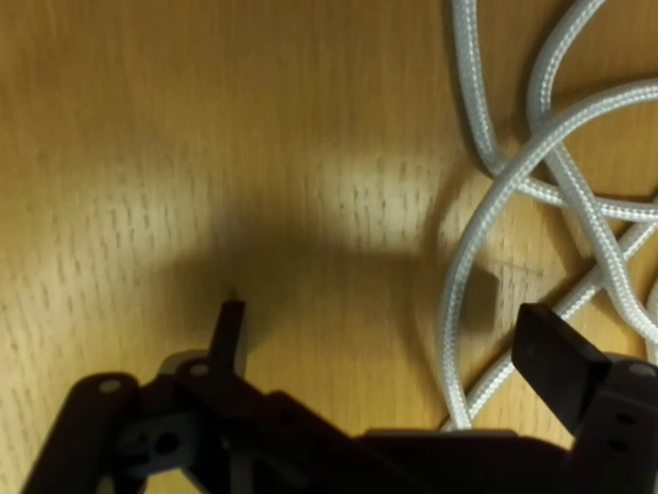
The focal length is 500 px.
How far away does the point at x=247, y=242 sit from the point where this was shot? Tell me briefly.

153 mm from the camera.

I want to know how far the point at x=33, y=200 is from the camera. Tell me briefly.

Depth: 138 mm.

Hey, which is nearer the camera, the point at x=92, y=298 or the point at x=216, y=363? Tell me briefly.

Should be the point at x=216, y=363.

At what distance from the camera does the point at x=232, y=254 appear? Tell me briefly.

154 mm, roughly.

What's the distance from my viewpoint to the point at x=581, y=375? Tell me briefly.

I'd estimate 131 mm.

